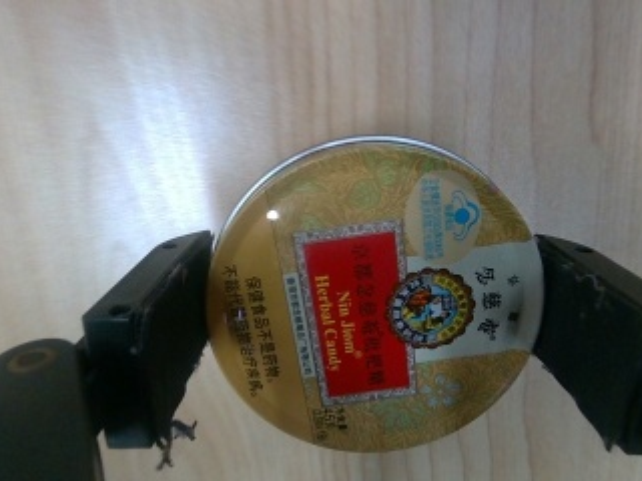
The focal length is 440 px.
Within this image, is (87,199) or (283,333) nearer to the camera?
(283,333)

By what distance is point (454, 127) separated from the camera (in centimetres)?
11.1

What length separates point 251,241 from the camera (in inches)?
3.16

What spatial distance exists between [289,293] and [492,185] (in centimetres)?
4.2

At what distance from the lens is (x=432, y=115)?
0.11 metres

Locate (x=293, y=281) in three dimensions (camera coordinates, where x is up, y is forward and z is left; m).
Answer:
(-0.008, 0.082, 0.005)

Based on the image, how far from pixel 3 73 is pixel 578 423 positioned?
7.54 inches

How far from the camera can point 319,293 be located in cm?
8.2

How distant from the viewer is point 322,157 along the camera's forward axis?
3.02 inches

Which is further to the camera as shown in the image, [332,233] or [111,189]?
[111,189]

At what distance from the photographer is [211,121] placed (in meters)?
0.11

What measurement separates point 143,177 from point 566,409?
14.4cm

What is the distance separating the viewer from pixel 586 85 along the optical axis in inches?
4.27

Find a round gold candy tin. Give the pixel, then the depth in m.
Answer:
[378, 295], 0.082 m

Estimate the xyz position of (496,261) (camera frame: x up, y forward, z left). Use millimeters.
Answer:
(-4, 82, -33)

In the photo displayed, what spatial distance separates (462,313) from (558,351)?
0.067 ft

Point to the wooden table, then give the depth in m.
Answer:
(51,151), 0.112 m

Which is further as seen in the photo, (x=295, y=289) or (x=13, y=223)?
(x=13, y=223)

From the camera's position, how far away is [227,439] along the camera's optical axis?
0.453 feet
